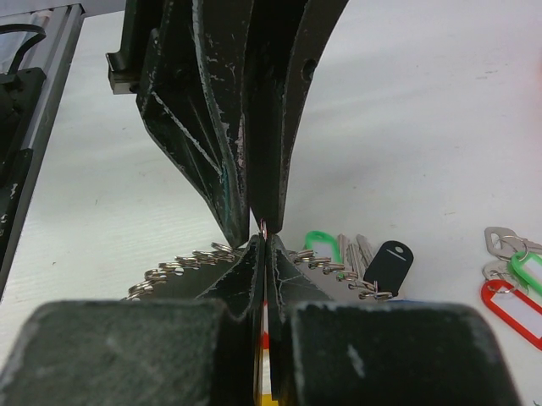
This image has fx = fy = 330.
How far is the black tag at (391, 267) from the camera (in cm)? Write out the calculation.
Actual size ~ 2.2 cm
Edge pixels: (373, 259), (405, 274)
Size in pixels = sqrt((405 - 373)**2 + (274 - 259)**2) = 35 px
Depth = focal length * actual size / size in pixels = 330 * 2.2 / 35 = 20.7 cm
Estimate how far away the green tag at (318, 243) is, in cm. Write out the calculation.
Actual size ~ 2.4 cm
Edge pixels: (306, 239), (339, 251)
Size in pixels = sqrt((339 - 306)**2 + (251 - 239)**2) = 35 px
Depth = focal length * actual size / size in pixels = 330 * 2.4 / 35 = 22.6 cm
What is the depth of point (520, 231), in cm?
22.7
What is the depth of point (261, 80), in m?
0.138
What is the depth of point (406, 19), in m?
0.417
